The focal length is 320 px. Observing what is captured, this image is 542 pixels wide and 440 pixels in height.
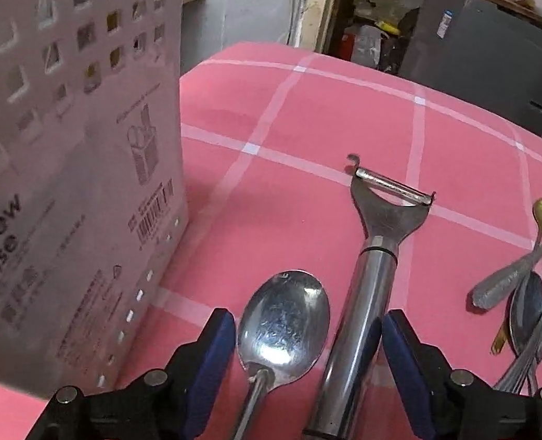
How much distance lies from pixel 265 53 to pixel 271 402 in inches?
11.27

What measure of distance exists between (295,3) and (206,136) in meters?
0.489

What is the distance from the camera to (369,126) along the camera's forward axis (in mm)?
212

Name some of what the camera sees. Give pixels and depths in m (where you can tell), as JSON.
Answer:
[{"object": "pink checked tablecloth", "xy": [292, 142], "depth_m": 0.201}, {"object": "steel peeler", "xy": [365, 293], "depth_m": 0.128}, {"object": "steel spoon", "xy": [280, 329], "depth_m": 0.113}, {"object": "white perforated utensil holder", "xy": [37, 130]}]

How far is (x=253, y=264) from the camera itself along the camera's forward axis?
0.481 feet

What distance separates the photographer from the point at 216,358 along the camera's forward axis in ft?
0.312

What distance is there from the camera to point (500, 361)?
11.8 cm

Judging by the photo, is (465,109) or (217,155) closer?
(217,155)

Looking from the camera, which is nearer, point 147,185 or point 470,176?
point 147,185

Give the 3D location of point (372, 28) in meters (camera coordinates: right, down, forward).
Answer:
(0.464, -0.943, 1.303)

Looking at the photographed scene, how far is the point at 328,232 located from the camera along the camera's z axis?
161mm

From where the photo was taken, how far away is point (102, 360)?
0.093m

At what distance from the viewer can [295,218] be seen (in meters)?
0.165

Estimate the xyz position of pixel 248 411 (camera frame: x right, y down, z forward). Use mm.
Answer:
(-10, 69, 102)

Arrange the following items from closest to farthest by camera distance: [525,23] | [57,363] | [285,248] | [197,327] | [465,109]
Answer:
1. [57,363]
2. [197,327]
3. [285,248]
4. [465,109]
5. [525,23]

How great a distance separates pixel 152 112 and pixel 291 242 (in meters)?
0.092

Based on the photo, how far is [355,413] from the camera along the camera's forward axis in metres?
0.096

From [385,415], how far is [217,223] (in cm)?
11.8
